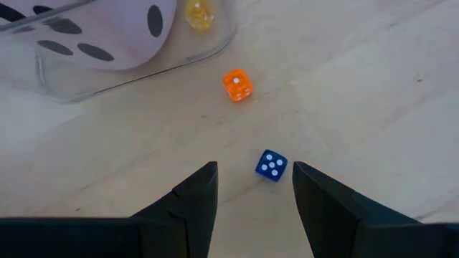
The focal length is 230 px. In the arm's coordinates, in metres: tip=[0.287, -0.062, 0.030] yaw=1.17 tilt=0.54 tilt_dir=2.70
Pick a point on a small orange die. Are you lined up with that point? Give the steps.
Small orange die: pixel (237, 81)
Going straight down, the gripper lands at: (248, 172)
Error right in the picture ≈ -0.006 m
Error up in the picture ≈ 0.053 m
Picture right, in the arm's axes = (cos(yaw), sin(yaw)) = (cos(1.17), sin(1.17)) = (0.390, 0.921)
Picture up, in the arm's axes = (-sin(yaw), cos(yaw)) = (-0.921, 0.390)
Move = error right × picture right + error up × picture up = -0.006 × (0.390, 0.921) + 0.053 × (-0.921, 0.390) = (-0.051, 0.015) m
New position = tip + move = (0.287, -0.062) + (-0.051, 0.015) = (0.236, -0.047) m
Distance to move = √((-0.051)² + 0.015²) = 0.053 m
Lined up (within 0.02 m)? 0.053 ≥ 0.02, so no
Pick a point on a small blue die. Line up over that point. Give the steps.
Small blue die: pixel (271, 165)
Going straight down, the gripper lands at: (248, 172)
Error right in the picture ≈ 0.011 m
Error up in the picture ≈ 0.004 m
Picture right, in the arm's axes = (cos(yaw), sin(yaw)) = (cos(1.17), sin(1.17)) = (0.390, 0.921)
Picture up, in the arm's axes = (-sin(yaw), cos(yaw)) = (-0.921, 0.390)
Move = error right × picture right + error up × picture up = 0.011 × (0.390, 0.921) + 0.004 × (-0.921, 0.390) = (0.001, 0.012) m
New position = tip + move = (0.287, -0.062) + (0.001, 0.012) = (0.288, -0.050) m
Distance to move = √(0.001² + 0.012²) = 0.012 m
Lined up before moving (within 0.02 m)? 0.012 < 0.02, so yes
